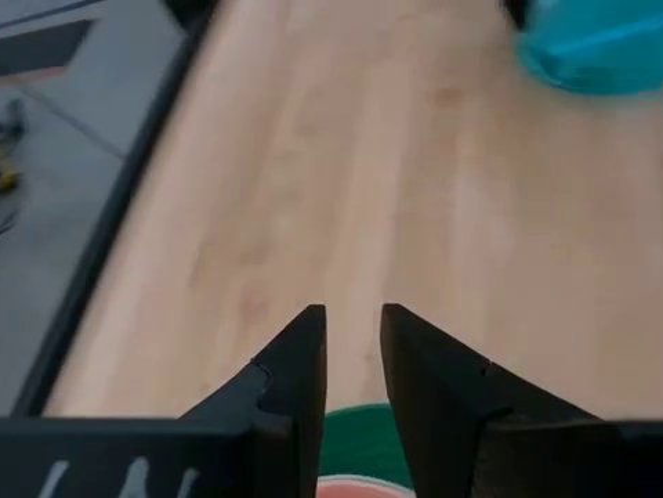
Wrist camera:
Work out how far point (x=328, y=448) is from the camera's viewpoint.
0.273 m
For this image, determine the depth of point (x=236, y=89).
0.528 m
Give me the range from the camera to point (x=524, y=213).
0.339 m
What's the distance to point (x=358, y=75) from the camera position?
0.471 m
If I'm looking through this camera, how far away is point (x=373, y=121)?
0.433 m
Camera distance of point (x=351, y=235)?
0.380 m
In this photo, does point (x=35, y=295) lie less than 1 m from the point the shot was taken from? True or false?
false
